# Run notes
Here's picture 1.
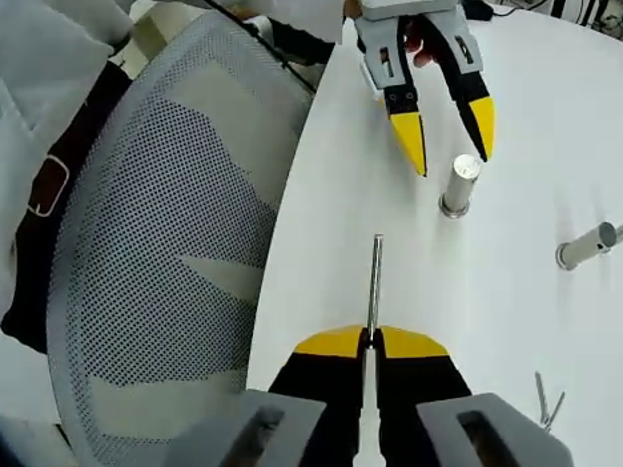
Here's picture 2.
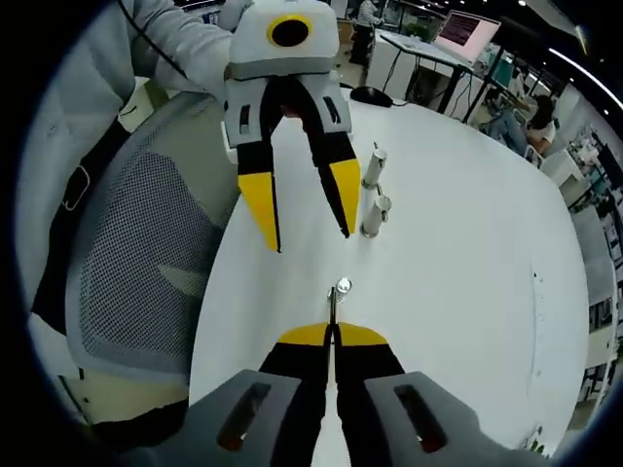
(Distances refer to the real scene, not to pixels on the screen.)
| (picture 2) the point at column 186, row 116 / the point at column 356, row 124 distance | 32 cm |
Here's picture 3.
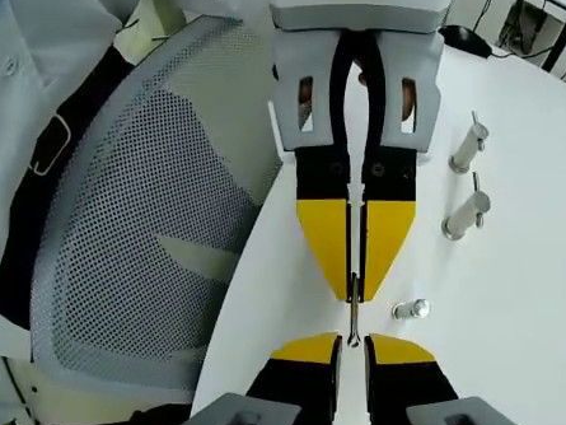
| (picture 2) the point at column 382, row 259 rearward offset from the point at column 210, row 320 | 5 cm |
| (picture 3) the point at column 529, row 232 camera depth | 20 cm |
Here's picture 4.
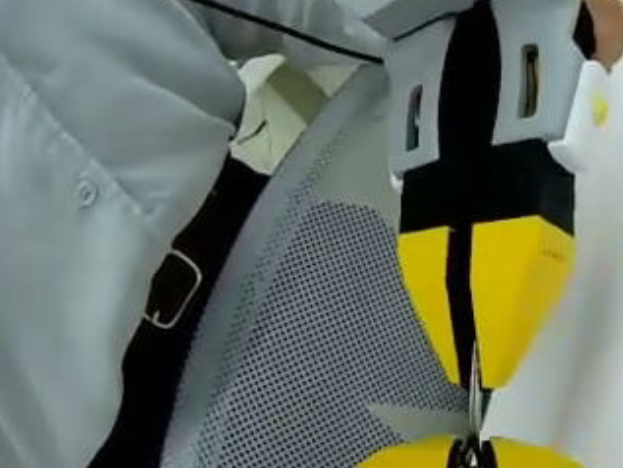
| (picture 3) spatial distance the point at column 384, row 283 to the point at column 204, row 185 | 20 cm |
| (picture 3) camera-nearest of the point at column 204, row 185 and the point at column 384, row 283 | the point at column 384, row 283 |
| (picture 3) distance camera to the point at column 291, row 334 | 22 cm |
